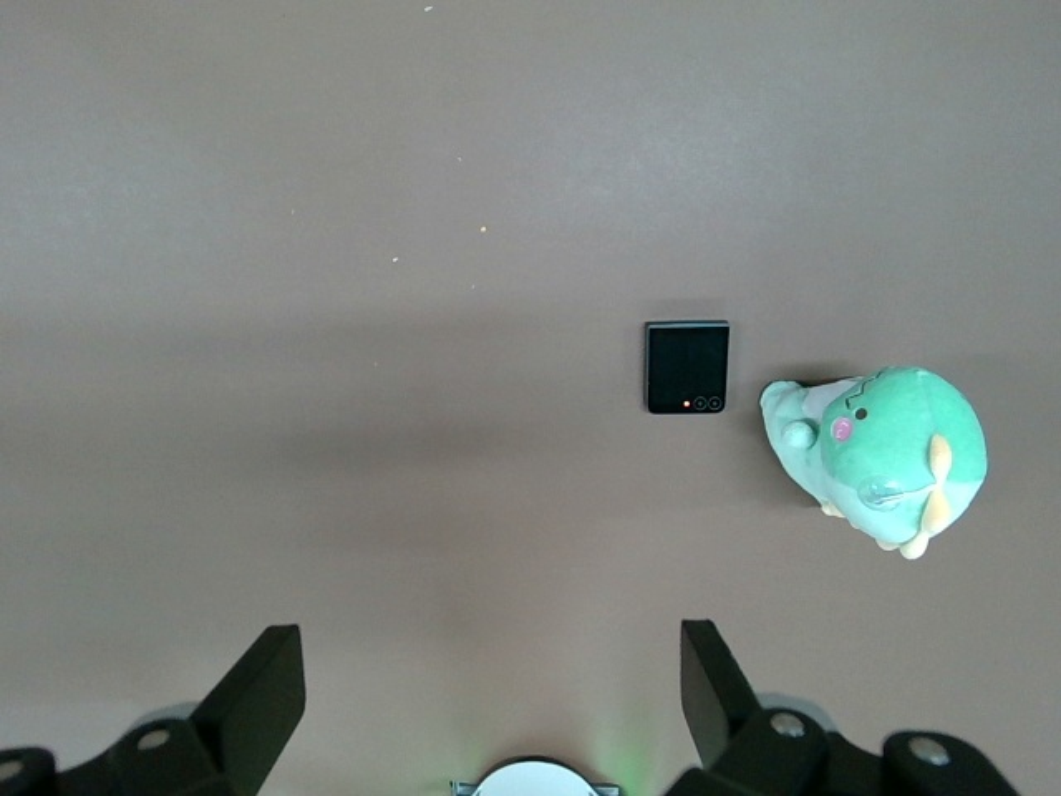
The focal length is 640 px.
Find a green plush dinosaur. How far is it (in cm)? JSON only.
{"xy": [886, 446], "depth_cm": 41.9}
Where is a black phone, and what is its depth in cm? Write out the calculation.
Position in the image: (687, 352)
Edge pixels: (687, 322), (687, 412)
Size in the image = 412 − 322 = 90 px
Physical size ≈ 8.2 cm
Depth = focal length × physical size ÷ size in the image = 640 × 8.2 ÷ 90 = 58.3 cm
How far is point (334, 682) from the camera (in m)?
0.685
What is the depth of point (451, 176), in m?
0.548
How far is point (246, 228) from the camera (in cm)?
56.6
